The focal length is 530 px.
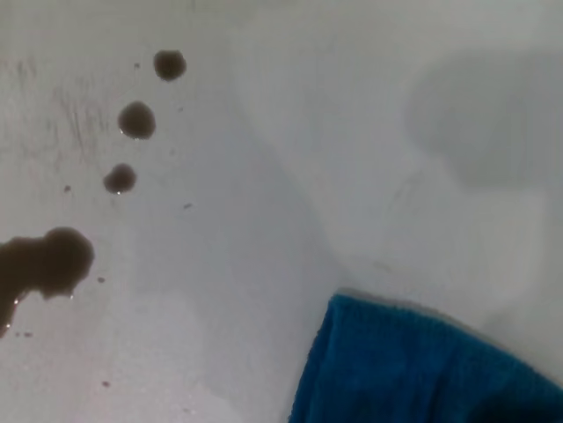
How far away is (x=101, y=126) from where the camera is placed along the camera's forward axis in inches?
8.31

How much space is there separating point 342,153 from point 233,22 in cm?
6.9

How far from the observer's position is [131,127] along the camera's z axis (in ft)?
0.694

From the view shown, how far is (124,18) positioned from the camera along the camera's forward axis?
0.216 meters

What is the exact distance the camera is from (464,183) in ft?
0.694

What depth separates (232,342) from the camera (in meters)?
0.204

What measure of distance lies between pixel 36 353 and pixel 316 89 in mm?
148

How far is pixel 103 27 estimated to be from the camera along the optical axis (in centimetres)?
21.5

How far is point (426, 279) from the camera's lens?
208 mm

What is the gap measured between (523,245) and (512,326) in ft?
0.104

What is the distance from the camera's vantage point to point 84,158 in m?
0.210

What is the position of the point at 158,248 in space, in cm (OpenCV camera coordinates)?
(-5.0, 1.4, 20.7)

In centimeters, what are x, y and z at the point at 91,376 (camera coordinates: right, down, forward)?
(-7.4, 6.2, 20.2)

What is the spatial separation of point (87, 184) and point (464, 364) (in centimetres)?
15.9

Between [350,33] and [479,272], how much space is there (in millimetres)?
108

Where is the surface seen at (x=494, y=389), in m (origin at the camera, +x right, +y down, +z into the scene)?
(0.077, 0.065, 0.199)

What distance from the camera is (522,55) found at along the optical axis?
8.52 inches
